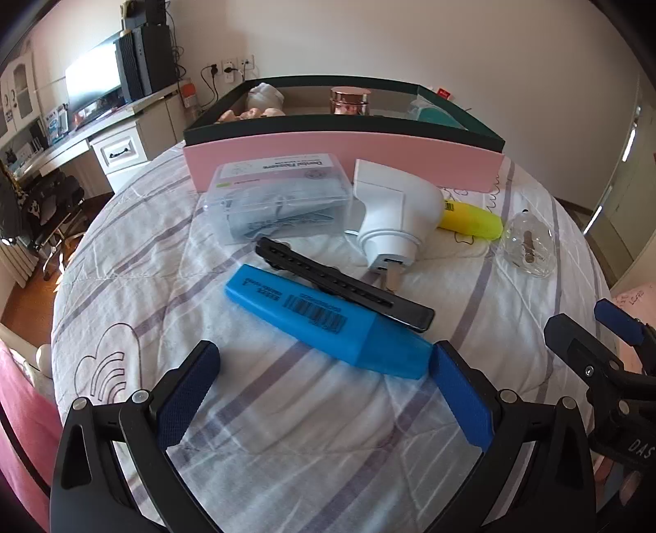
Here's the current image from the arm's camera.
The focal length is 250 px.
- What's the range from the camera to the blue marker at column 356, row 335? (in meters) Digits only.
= 0.099
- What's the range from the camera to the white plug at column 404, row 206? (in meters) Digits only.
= 0.118
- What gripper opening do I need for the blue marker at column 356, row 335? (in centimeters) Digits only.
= 2.4
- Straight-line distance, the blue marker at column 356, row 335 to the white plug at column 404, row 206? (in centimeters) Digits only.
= 6.7
